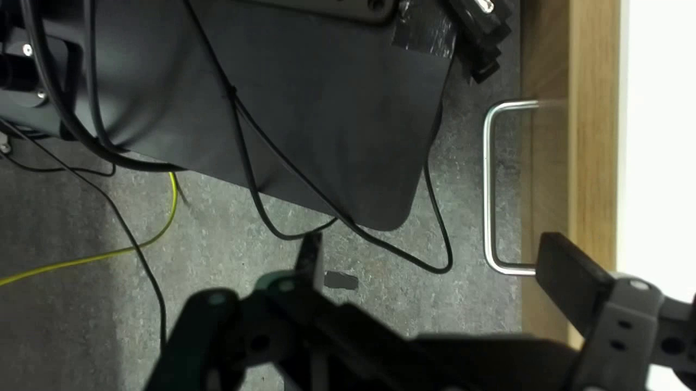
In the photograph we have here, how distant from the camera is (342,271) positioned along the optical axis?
3.485 ft

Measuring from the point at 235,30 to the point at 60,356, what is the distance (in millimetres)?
1565

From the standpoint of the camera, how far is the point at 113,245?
126.4 centimetres

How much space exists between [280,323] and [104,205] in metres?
1.370

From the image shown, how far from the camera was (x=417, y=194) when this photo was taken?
99.7cm

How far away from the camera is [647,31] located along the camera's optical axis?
0.886 feet

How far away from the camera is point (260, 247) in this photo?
1.118 meters

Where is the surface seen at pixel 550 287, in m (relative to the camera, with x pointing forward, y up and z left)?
(0.147, -0.034, -0.074)

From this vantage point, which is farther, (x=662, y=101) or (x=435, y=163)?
(x=435, y=163)

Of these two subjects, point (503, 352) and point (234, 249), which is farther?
point (234, 249)

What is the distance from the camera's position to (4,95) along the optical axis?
0.360 metres

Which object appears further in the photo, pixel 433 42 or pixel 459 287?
pixel 459 287

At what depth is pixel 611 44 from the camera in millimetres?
212

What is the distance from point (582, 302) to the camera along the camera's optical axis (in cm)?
12.9

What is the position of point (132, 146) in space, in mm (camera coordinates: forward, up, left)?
(346, 43, 188)

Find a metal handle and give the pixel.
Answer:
[489,184]

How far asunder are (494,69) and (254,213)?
0.890 m

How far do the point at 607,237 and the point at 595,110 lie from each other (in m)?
0.069
